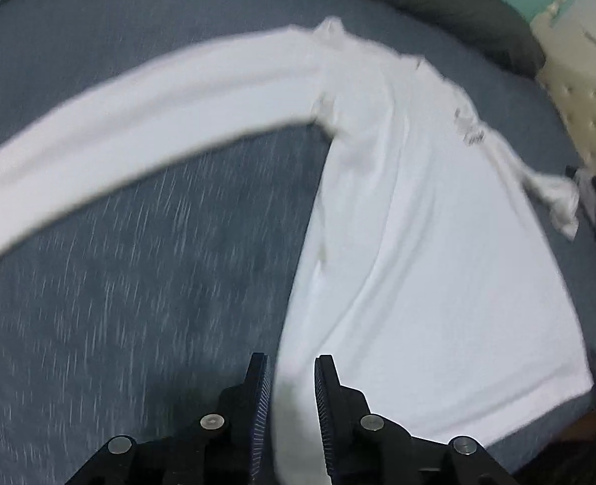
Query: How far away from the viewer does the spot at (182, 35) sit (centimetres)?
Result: 33.5 centimetres
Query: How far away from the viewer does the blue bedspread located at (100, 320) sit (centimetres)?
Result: 16.1 centimetres
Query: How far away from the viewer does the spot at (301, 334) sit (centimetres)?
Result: 19.2 centimetres
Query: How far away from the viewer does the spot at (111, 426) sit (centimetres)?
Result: 13.3 centimetres
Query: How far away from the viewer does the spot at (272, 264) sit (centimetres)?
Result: 22.1 centimetres
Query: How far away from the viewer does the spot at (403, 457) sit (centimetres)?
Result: 6.0 centimetres
